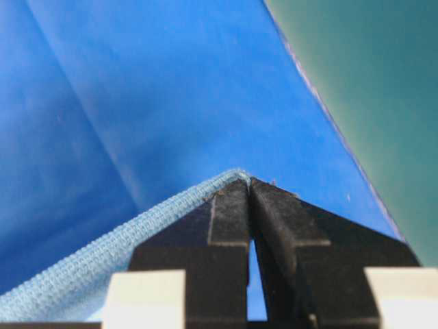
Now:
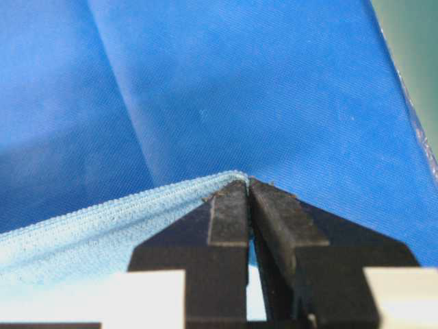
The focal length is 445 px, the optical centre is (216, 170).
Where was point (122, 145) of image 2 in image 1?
[49, 75]
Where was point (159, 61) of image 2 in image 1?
[71, 9]
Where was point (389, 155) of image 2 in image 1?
[266, 64]
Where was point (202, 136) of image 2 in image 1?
[113, 63]
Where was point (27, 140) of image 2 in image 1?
out of view
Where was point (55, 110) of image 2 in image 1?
out of view
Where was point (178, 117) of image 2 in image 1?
[92, 50]
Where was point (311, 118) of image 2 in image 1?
[201, 42]
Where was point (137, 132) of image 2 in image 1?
[60, 64]
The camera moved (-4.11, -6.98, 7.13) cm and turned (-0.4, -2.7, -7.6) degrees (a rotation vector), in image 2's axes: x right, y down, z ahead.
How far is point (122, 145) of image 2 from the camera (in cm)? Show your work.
Match in image 1: (49, 75)
Lens distortion: small
With the camera's turn undone = (49, 75) rotated by (0.4, 2.7, 7.6) degrees = (86, 54)
Shift in y = 54 - 145 = -91 px
Pixels from centre = 54 - 170 = -116 px
Depth = (focal length · move down - pixels from centre · move ahead) / shift = (445 · (-6.98) - (-116) · 7.13) / (-91) = (-3106.1 - (-827.08)) / (-91) = -2279.02 / (-91) = 25.0 cm
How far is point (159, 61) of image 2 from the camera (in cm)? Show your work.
Match in image 1: (71, 9)
Lens distortion: small
With the camera's turn undone = (71, 9) rotated by (0.4, 2.7, 7.6) degrees = (116, -9)
Shift in y = -9 - 61 = -70 px
Pixels from centre = -9 - 170 = -179 px
Depth = (focal length · move down - pixels from centre · move ahead) / shift = (445 · (-6.98) - (-179) · 7.13) / (-70) = (-3106.1 - (-1276.27)) / (-70) = -1829.83 / (-70) = 26.1 cm
